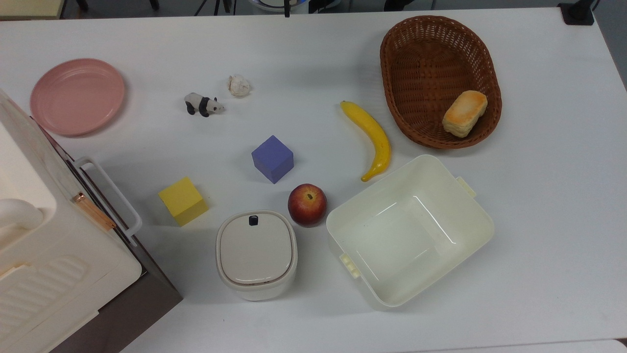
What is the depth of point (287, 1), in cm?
65.0
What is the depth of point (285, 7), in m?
0.658
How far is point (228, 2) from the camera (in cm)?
67.0
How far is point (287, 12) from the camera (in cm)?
67.4
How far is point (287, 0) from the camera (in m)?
0.650
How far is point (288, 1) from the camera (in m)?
0.650
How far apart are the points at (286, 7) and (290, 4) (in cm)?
0.7
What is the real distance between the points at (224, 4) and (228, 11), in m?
0.017
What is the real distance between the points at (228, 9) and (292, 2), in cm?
10.1
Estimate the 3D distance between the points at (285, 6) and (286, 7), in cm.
0.4
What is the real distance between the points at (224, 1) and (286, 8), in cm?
9.4
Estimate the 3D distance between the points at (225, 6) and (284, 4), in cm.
9.3
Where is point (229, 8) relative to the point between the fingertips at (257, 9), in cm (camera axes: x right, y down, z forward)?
-4.3, 0.0, -0.5
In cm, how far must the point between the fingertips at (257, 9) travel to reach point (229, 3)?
4.3
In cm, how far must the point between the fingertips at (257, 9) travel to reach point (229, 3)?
4.3
